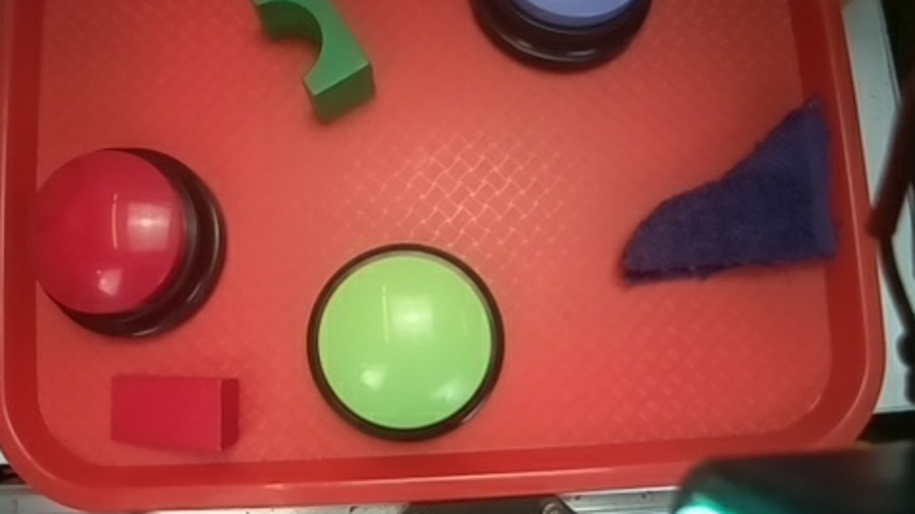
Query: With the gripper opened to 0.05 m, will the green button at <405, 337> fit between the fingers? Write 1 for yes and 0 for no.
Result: 0
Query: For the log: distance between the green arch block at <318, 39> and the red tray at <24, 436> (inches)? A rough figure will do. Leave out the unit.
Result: 9
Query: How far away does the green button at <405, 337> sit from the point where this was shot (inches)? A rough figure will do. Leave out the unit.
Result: 10
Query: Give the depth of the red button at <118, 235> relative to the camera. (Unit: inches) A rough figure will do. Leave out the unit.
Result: 10
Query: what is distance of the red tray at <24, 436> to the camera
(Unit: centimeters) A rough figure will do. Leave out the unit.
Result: 29
